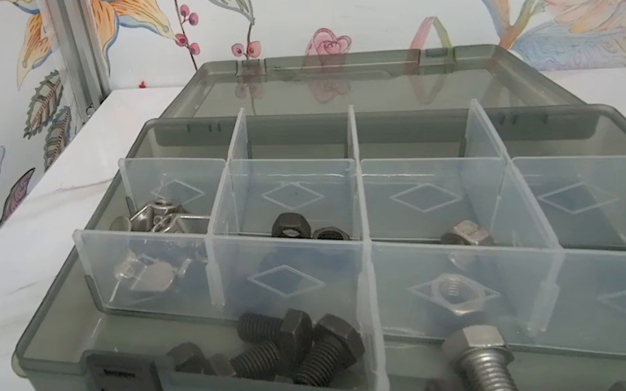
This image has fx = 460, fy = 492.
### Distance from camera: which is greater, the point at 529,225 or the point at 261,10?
the point at 261,10

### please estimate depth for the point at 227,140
about 33.7 cm

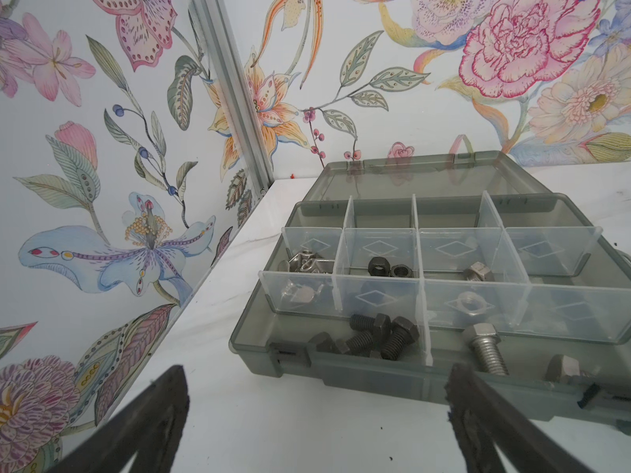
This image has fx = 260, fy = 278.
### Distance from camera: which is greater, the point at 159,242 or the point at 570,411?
the point at 159,242

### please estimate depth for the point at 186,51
about 38.8 cm

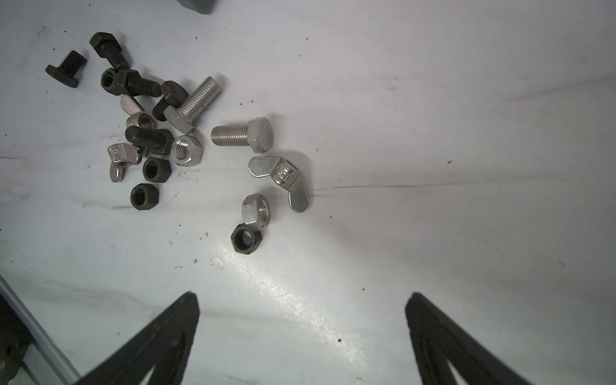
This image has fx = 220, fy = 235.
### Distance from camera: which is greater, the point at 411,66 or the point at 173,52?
the point at 173,52

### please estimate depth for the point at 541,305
about 13.0 cm

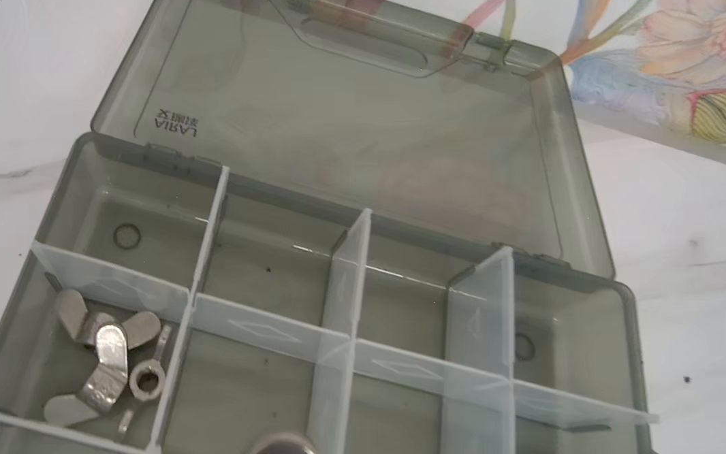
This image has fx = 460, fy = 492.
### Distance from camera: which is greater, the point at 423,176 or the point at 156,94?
the point at 423,176

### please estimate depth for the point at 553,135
about 37.9 cm

